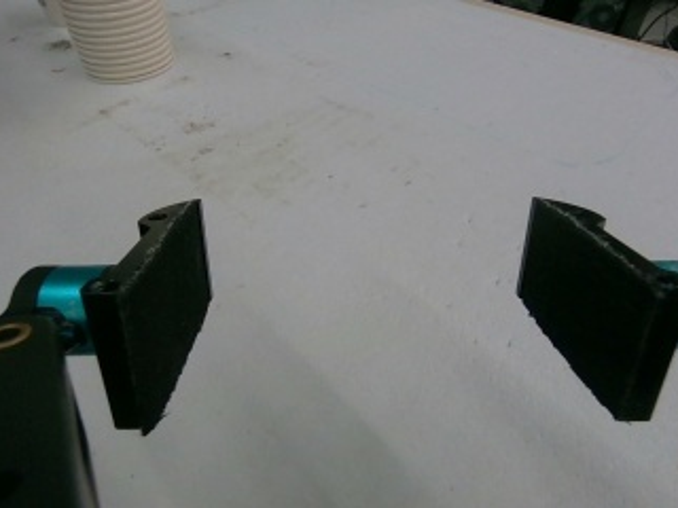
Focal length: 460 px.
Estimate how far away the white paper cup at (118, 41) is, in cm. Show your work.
Actual size ~ 7.1 cm
Endpoints: (73, 41), (170, 41)
Size in the image = 170 - 73 = 97 px
Depth = focal length * actual size / size in the image = 460 * 7.1 / 97 = 33.7 cm
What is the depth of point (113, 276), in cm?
8.2
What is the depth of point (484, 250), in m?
0.22
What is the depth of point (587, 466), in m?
0.15
